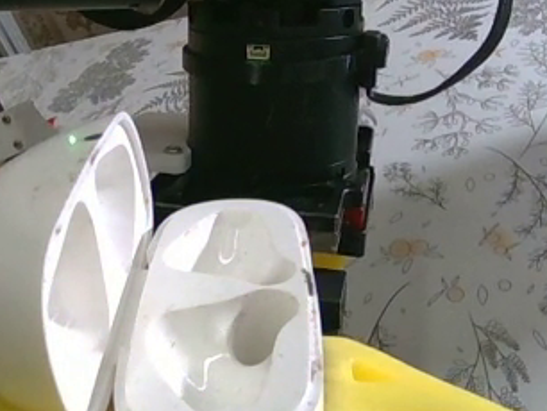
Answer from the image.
> How far is the spot at pixel [177, 58] to the spot at pixel [501, 140]? (Unit: millimeters) No need to be exact.
Approximately 330 mm.
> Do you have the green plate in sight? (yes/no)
No.
> Can you measure the spot at pixel [217, 256] to the spot at pixel [467, 251]? (Unit: millimeters) No need to be exact.
Approximately 292 mm.
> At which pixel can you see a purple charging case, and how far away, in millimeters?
Not in this picture.
